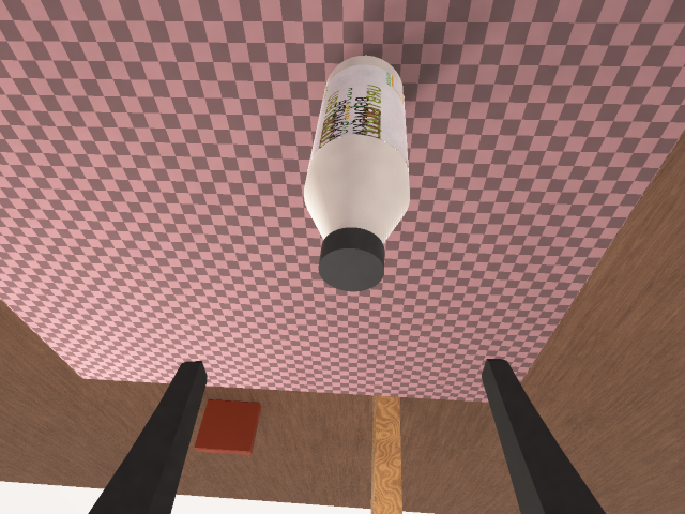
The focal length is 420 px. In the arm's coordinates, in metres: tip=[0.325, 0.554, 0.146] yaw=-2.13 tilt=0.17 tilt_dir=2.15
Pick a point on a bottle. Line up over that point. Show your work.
Bottle: pixel (359, 171)
Where the gripper would land: (352, 254)
Offset right in the picture ~ 0.000 m
Offset up in the picture ~ 0.013 m
Picture right, in the arm's axes = (cos(yaw), sin(yaw)) = (cos(-2.13), sin(-2.13)) = (-0.531, -0.848)
Picture up, in the arm's axes = (-sin(yaw), cos(yaw)) = (0.848, -0.531)
Move = offset right * picture right + offset up * picture up = 0.000 * (-0.531, -0.848) + 0.013 * (0.848, -0.531) = (0.011, -0.007) m
New position = tip + move = (0.325, 0.554) + (0.011, -0.007) = (0.336, 0.547) m
Length of the move = sqrt(0.011**2 + (-0.007)**2) = 0.013 m
Lined up to begin with (within 0.02 m)? 0.013 < 0.02, so yes
